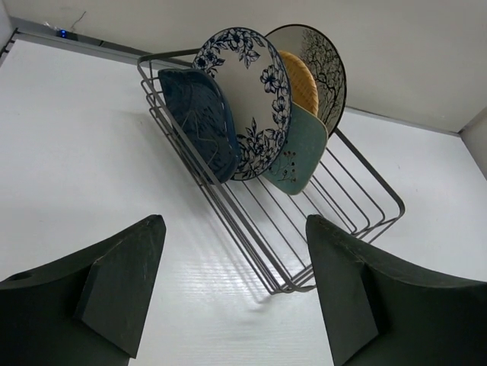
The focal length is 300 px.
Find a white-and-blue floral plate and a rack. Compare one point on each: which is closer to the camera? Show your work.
White-and-blue floral plate: pixel (244, 64), depth ≈ 41.4 cm
Rack: pixel (262, 219), depth ≈ 48.4 cm
Comparison: 41.4 < 48.4
Answer: white-and-blue floral plate
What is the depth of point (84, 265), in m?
0.08
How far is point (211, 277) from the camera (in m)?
0.41
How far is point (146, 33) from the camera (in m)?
0.59
